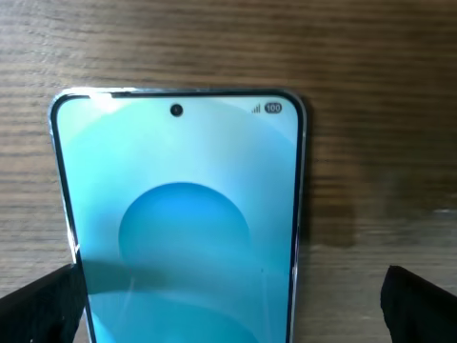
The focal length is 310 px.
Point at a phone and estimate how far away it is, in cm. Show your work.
Pixel: (179, 160)
Edge pixels: (67, 215), (299, 215)
Size in pixels = 299 - 67 = 232 px
Actual size ≈ 7.3 cm
Depth = focal length × actual size / size in pixels = 310 × 7.3 / 232 = 9.8 cm
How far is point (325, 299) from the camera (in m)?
0.115
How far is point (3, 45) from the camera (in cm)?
8.5
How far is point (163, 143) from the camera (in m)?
0.091
